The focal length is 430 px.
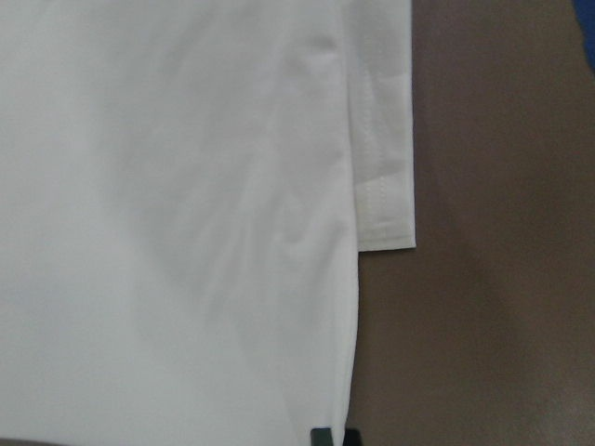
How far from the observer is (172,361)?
0.217m

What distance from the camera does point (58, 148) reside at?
0.719 feet

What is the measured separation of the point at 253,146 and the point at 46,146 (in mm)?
110

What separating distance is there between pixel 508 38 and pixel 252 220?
0.435 ft

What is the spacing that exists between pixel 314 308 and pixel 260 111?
0.094m

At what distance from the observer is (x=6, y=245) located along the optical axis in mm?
225

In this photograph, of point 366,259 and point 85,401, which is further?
point 85,401

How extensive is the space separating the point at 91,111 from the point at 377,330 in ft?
0.573

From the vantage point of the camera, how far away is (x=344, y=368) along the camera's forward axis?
19.8cm

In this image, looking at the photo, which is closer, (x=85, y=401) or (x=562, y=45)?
(x=562, y=45)

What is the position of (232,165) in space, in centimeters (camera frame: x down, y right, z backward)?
(-2.6, -3.1, -20.2)

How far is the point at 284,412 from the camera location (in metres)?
0.206

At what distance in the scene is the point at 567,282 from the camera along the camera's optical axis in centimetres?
17.7

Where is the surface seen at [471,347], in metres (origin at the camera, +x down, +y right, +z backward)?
(0.055, 0.075, -0.187)

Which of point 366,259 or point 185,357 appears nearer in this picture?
point 366,259

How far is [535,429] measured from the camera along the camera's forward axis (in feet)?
0.606

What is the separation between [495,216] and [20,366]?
252 mm

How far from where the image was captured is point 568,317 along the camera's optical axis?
0.586ft

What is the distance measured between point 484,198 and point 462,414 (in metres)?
0.096

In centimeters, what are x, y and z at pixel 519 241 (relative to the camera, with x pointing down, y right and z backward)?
(0.8, 9.2, -18.0)

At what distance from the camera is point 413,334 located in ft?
0.628
